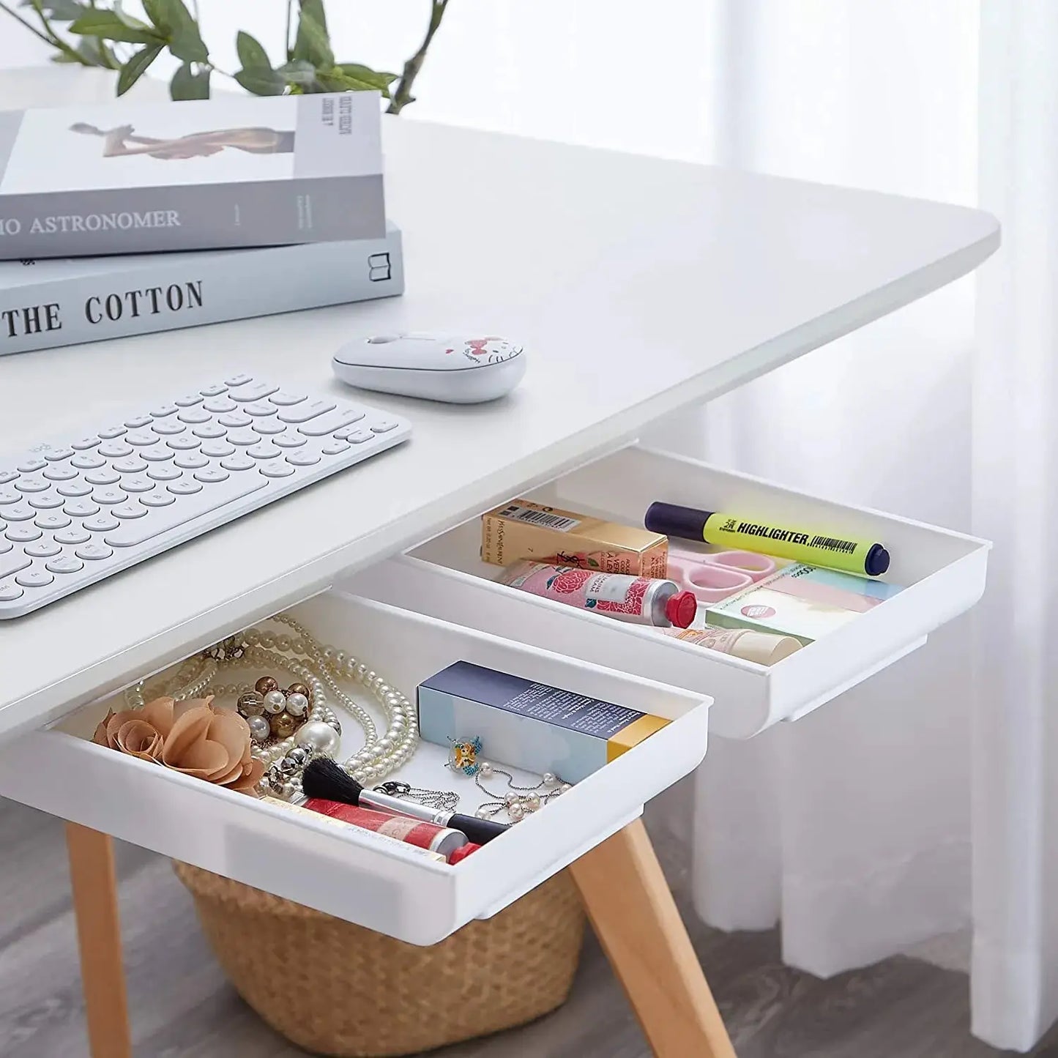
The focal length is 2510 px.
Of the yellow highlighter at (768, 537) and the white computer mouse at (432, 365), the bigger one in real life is the yellow highlighter.
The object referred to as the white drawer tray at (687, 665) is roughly 0.3 m long.
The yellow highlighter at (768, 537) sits 1.4 m from the camera.
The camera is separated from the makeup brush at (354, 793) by 1.1 m.
